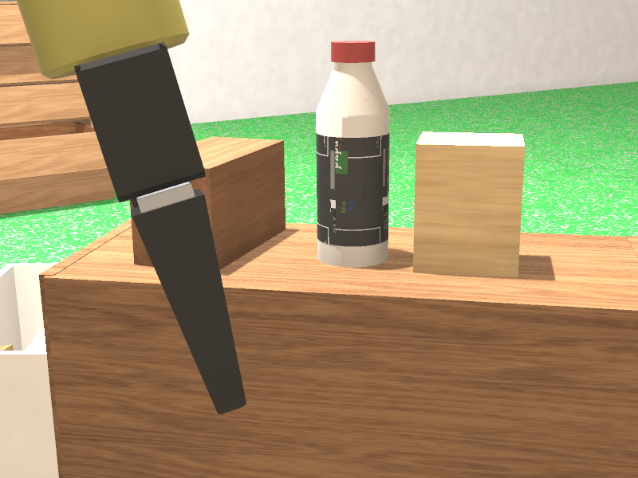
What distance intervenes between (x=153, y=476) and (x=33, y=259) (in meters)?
1.22

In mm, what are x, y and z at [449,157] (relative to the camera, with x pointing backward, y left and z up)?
(-569, -85, 53)

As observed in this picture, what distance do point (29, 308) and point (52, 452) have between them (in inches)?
12.42

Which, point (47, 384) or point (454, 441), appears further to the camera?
point (47, 384)

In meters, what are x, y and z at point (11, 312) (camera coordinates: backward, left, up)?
(-1.113, 0.392, -0.094)

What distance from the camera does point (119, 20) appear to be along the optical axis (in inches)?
14.15

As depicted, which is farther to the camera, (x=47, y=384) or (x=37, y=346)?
(x=37, y=346)

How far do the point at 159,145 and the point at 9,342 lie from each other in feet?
2.76

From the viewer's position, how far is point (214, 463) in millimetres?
605

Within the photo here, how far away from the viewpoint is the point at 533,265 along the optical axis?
0.61 meters

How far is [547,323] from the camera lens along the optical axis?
533 mm

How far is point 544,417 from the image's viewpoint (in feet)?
1.80

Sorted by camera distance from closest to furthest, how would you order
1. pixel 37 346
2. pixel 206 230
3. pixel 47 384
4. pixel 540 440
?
pixel 206 230 < pixel 540 440 < pixel 47 384 < pixel 37 346

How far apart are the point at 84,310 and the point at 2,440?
34.6cm

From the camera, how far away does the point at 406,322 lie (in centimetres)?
55.0

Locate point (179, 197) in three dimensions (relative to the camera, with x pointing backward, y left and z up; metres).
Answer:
(-0.349, 0.056, 0.017)

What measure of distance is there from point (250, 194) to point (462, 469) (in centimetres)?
24.3

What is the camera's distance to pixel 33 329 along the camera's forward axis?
3.749 feet

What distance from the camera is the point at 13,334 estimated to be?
1.12 metres

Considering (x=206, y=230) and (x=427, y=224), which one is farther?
(x=427, y=224)

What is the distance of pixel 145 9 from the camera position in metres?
0.36

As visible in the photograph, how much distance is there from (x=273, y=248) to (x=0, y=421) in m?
0.39

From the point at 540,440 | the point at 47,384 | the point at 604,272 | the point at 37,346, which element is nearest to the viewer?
the point at 540,440
